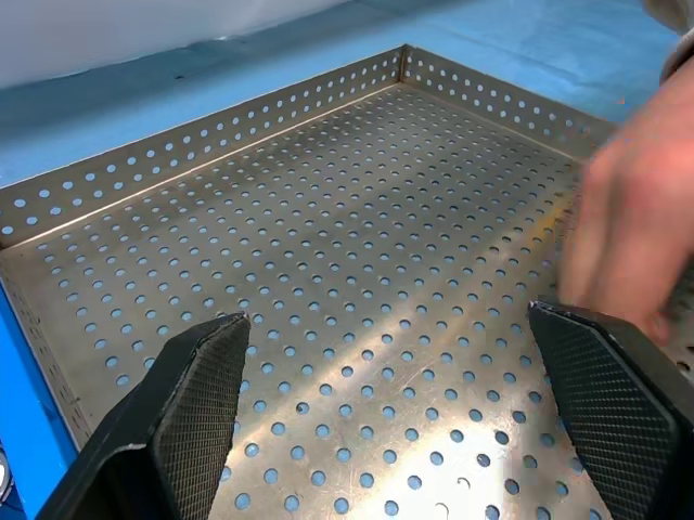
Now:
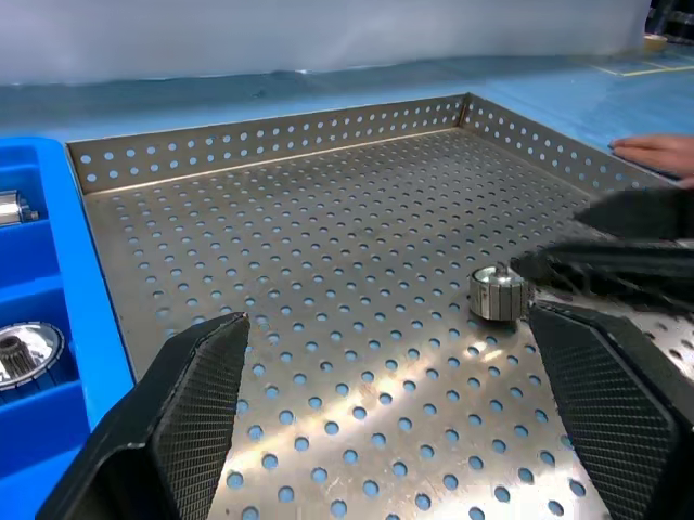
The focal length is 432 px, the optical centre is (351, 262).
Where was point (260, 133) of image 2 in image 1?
[187, 139]
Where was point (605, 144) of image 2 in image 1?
[551, 80]
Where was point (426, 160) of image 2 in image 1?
[371, 132]
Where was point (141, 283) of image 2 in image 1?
[90, 348]
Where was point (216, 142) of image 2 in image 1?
[140, 158]
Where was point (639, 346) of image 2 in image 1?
on the gripper
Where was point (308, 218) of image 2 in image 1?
[256, 229]
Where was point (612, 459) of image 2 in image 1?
on the gripper
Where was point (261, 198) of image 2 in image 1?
[203, 215]
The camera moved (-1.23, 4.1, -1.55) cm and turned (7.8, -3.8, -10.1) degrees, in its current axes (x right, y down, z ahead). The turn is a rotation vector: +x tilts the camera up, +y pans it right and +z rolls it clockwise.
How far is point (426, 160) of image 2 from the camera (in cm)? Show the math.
In image 1: (371, 132)
Lens distortion: small
Corrected for the turn = (371, 132) rotated by (-7.8, 3.8, 10.1) degrees = (416, 201)
Parallax in y = 201 - 160 = 41 px
Pixels from centre = 201 - 262 = -61 px
Depth = (focal length * move down - pixels from centre * move ahead) / parallax = (432 * 4.1 - (-61) * (-1.55)) / 41 = (1771.2 - 94.55) / 41 = 1676.65 / 41 = 40.9 cm
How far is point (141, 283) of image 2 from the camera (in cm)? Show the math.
In image 1: (90, 348)
Lens distortion: small
Corrected for the turn = (90, 348) rotated by (-7.8, 3.8, 10.1) degrees = (105, 361)
Parallax in y = 361 - 283 = 78 px
Pixels from centre = 361 - 262 = 99 px
Depth = (focal length * move down - pixels from centre * move ahead) / parallax = (432 * 4.1 - 99 * (-1.55)) / 78 = (1771.2 - (-153.45)) / 78 = 1924.65 / 78 = 24.7 cm
